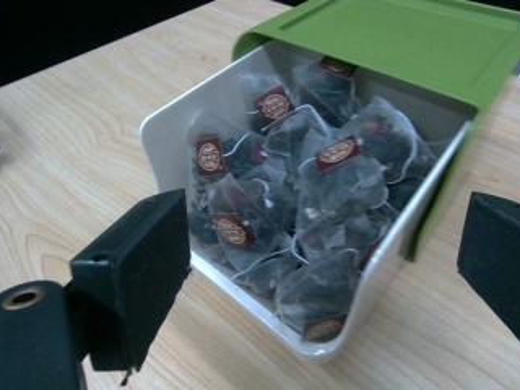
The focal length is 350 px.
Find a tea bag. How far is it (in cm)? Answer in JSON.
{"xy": [249, 236], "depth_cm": 17.0}
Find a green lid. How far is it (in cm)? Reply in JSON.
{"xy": [447, 44], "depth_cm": 20.3}
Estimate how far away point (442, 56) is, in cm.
19.2
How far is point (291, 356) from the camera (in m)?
0.209
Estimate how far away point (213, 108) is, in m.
0.211
